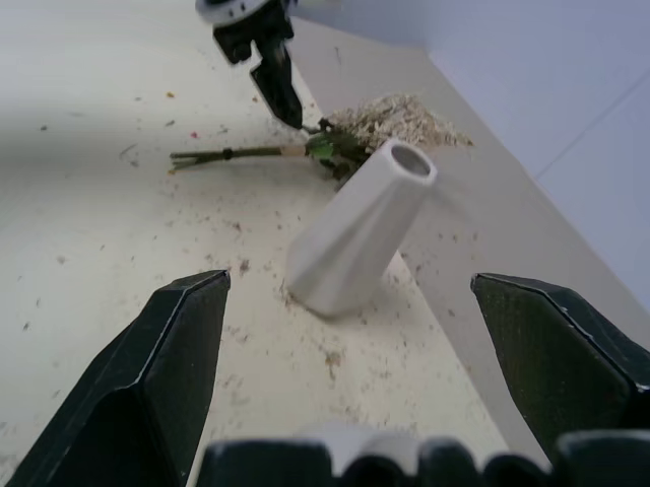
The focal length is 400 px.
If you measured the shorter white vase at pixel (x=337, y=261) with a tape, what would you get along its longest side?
14.2 centimeters
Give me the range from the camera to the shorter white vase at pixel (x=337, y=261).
28.4 centimeters
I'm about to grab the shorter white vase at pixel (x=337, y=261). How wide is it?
5.7 centimeters
